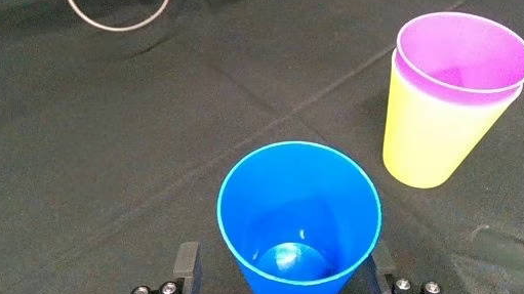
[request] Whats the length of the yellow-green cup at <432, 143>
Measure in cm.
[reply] 9.8 centimetres
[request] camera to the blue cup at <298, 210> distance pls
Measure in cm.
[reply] 20.7 centimetres
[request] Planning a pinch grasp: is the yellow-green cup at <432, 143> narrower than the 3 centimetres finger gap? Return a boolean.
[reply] false
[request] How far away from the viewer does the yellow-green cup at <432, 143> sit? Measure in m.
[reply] 0.215 metres
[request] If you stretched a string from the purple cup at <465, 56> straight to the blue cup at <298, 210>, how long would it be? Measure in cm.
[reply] 12.9 centimetres
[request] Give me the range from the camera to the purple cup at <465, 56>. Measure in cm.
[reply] 22.8 centimetres
